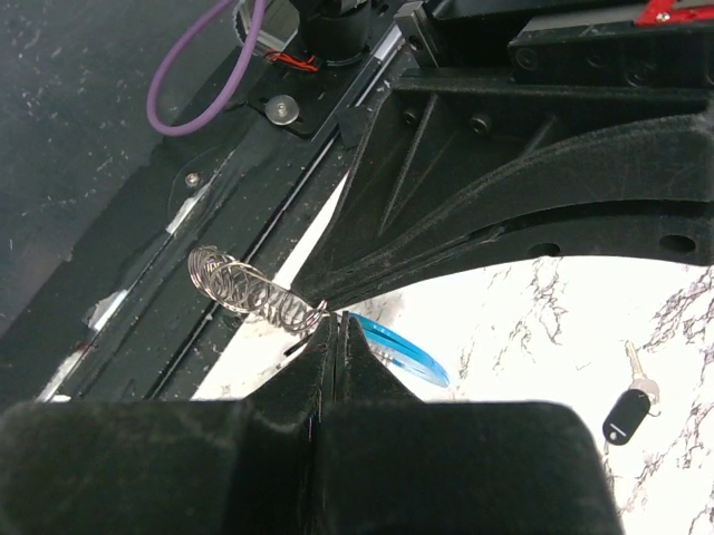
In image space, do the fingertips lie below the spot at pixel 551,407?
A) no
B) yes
A
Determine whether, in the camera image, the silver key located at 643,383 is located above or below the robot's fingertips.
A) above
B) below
B
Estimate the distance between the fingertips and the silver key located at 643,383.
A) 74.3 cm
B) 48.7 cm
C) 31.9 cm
C
